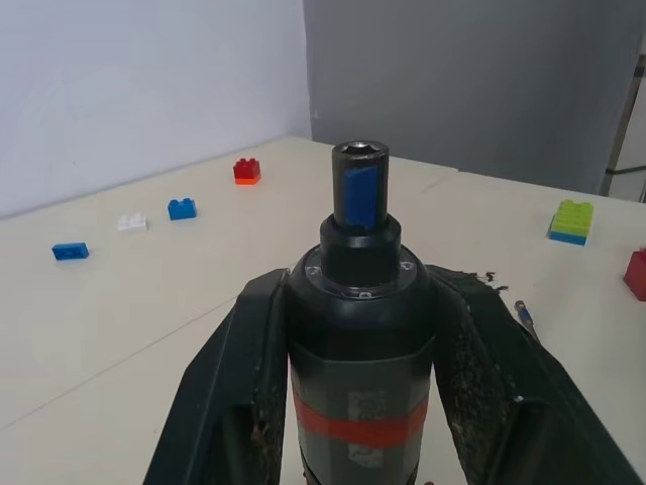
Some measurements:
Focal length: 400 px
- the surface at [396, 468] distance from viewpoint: 93 mm
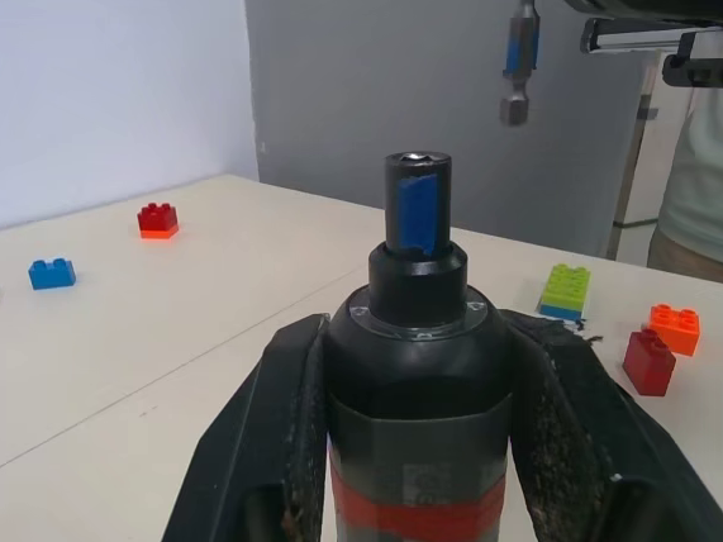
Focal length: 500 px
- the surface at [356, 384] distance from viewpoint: 78 mm
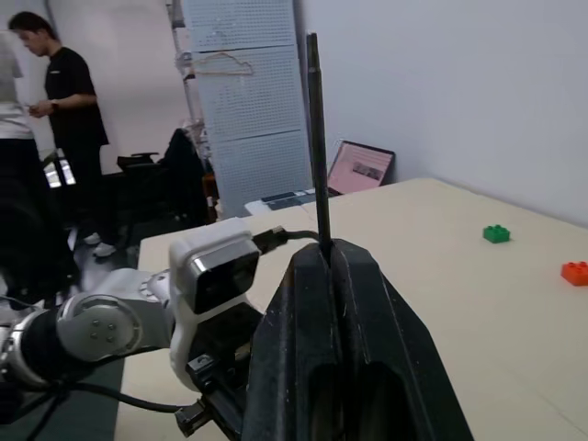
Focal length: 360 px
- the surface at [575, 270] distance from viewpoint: 476 mm
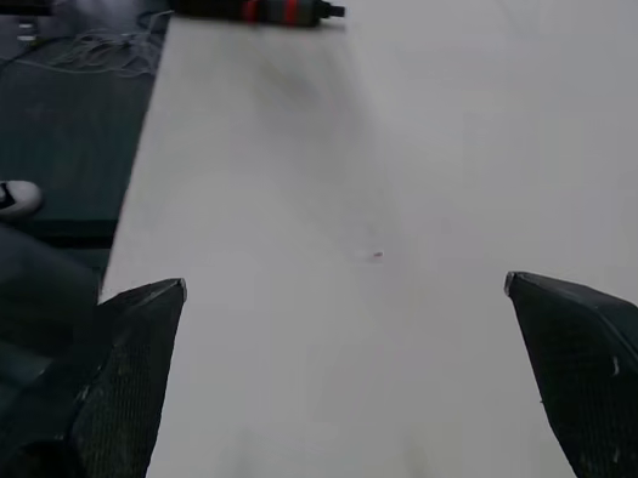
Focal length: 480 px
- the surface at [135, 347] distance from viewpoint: 74 mm
